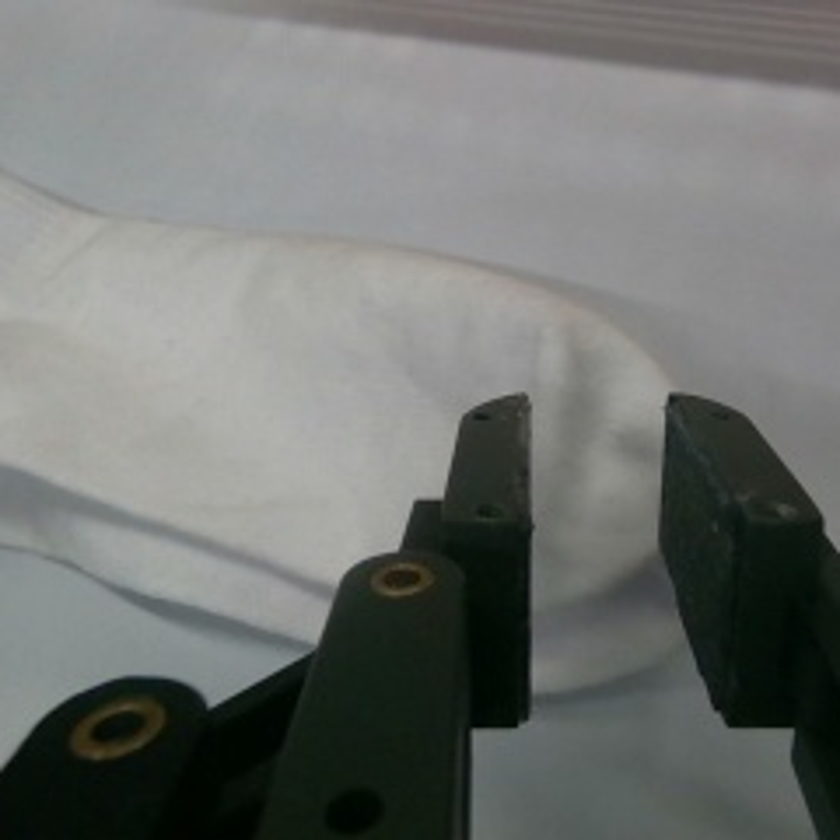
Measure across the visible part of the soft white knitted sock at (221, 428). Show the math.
True size ≈ 7.9 cm
Edges: (176, 598), (272, 240)
Size in the image = √((272 − 176)² + (598 − 240)²) = 371 px
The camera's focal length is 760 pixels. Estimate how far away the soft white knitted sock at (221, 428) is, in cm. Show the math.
Depth = focal length × true size / size in the image = 760 × 7.9 / 371 = 16.2 cm
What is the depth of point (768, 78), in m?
0.175
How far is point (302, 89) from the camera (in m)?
0.206
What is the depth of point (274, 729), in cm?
6.4
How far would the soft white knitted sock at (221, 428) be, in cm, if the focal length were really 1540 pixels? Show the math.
Depth = focal length × true size / size in the image = 1540 × 7.9 / 371 = 32.8 cm
